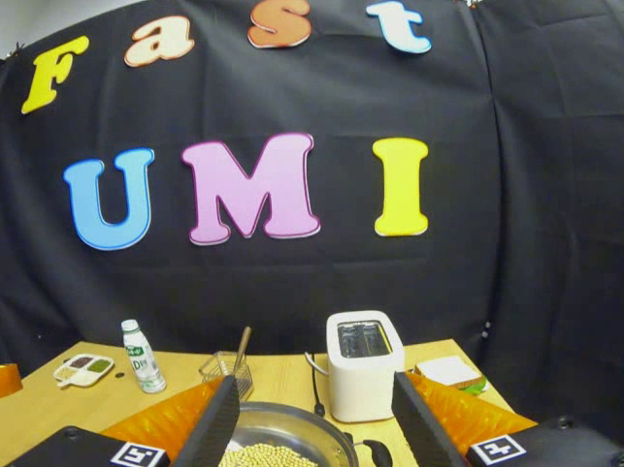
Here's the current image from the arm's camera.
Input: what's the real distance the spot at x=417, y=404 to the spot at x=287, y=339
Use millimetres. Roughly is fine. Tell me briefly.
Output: Approximately 887mm.
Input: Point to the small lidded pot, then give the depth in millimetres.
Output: I don't see the small lidded pot anywhere in the frame.
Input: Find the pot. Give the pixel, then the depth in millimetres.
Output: x=291, y=428, 372mm
